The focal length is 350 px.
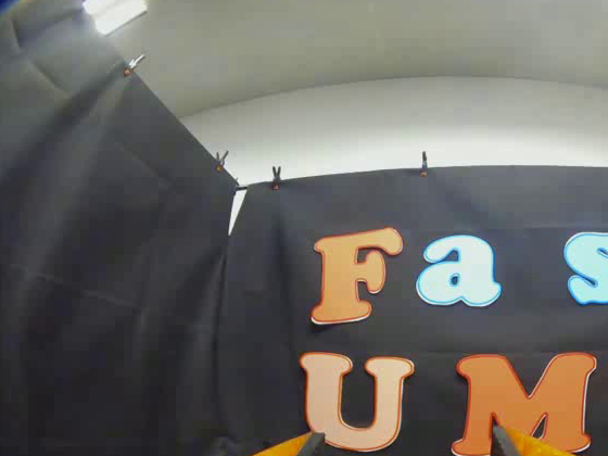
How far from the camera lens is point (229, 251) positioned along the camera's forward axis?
3.834ft

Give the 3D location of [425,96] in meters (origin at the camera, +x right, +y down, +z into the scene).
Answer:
(0.803, -1.128, 2.243)

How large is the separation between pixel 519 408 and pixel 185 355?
0.849 m

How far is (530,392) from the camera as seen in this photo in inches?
21.61

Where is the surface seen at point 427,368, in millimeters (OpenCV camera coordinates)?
(275, 372, 698)

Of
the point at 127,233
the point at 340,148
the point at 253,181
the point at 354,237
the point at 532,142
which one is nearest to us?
the point at 127,233

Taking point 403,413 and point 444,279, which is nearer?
point 403,413

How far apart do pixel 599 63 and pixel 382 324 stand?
8.892 ft

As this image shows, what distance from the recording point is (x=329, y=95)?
2633mm

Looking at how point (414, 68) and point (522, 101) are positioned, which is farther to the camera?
point (414, 68)

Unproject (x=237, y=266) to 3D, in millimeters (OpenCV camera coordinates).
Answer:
(-223, 136, 1111)

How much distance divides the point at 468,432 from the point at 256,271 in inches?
31.28

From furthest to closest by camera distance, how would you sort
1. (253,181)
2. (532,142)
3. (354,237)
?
(532,142) → (253,181) → (354,237)

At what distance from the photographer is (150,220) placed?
86.9 centimetres

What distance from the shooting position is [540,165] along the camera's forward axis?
2.947 feet

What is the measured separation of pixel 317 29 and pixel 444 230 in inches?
85.56

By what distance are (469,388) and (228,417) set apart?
67.1 centimetres

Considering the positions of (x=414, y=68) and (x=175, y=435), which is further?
(x=414, y=68)

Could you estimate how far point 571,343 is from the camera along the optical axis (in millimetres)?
559

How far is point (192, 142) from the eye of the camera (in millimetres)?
1122

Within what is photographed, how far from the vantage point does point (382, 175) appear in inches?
44.93

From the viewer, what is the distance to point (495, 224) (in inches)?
33.11

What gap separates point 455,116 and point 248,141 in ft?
5.118
